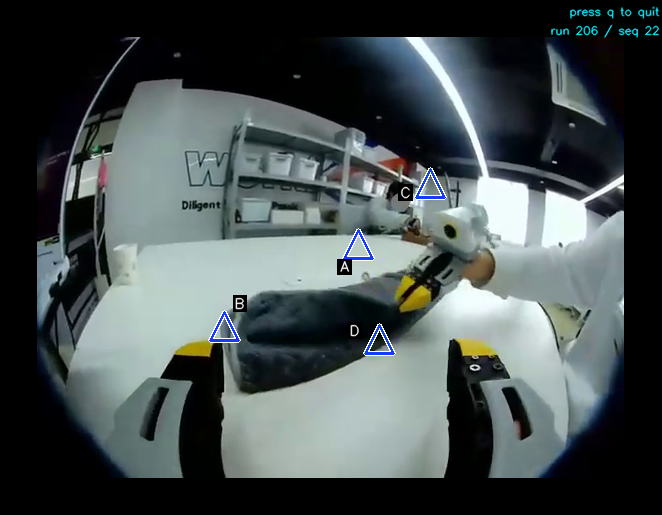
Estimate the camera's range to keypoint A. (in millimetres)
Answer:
around 1024 millimeters
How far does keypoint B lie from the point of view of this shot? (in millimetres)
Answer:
around 219 millimeters
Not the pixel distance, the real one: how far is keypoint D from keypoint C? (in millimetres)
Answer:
around 6361 millimeters
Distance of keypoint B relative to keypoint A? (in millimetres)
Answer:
around 865 millimeters
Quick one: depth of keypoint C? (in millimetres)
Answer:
around 5313 millimeters
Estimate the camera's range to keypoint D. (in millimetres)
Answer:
around 237 millimeters
